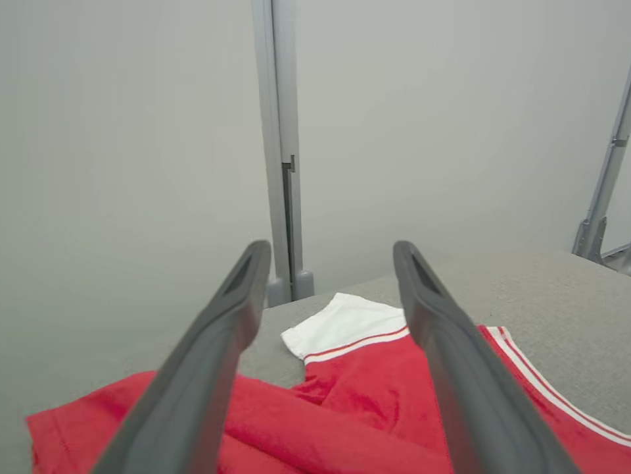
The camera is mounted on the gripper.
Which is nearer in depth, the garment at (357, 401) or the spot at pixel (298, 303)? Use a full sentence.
When the garment at (357, 401) and the spot at pixel (298, 303) are compared by distance to the camera, the closer is the garment at (357, 401).
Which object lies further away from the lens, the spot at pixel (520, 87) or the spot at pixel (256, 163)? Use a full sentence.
When the spot at pixel (520, 87) and the spot at pixel (256, 163) are compared by camera distance, the farther is the spot at pixel (520, 87).
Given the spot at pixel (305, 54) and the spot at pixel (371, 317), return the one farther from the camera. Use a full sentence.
Between the spot at pixel (305, 54) and the spot at pixel (371, 317), the more distant from the lens is the spot at pixel (305, 54).
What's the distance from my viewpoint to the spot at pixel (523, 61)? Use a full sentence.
Seen from the camera, the spot at pixel (523, 61) lies at a depth of 0.686 meters.
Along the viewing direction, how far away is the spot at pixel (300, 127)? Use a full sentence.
In camera coordinates, the spot at pixel (300, 127) has a depth of 0.600 meters.
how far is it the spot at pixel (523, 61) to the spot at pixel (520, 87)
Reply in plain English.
Straight-line distance, the spot at pixel (523, 61) to the spot at pixel (520, 87): 0.056 meters.
